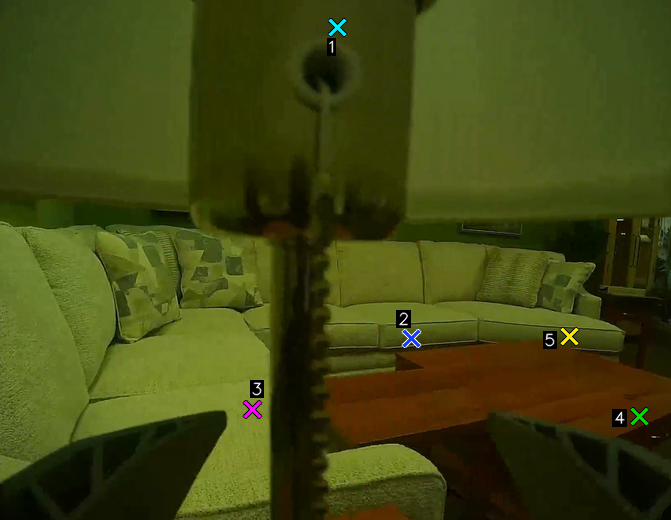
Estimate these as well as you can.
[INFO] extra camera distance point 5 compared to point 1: 216.8 cm
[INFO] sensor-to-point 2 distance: 221.7 cm
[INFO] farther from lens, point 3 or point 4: point 4
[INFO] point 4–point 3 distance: 115.7 cm
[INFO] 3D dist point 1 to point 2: 224.2 cm
